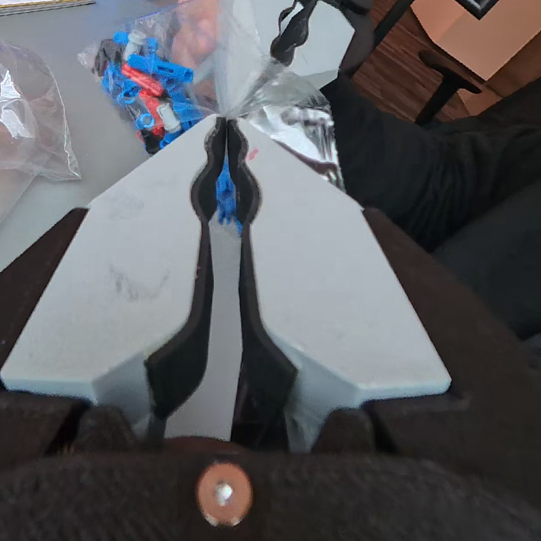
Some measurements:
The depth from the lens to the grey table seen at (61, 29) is 0.341 m.
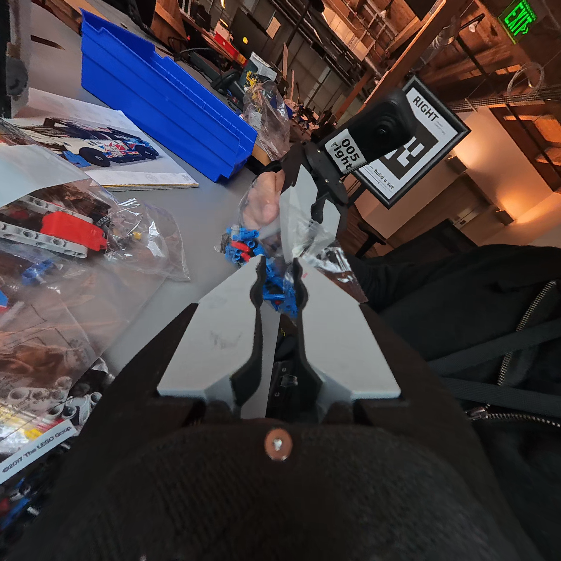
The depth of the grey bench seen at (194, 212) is 0.368 m.
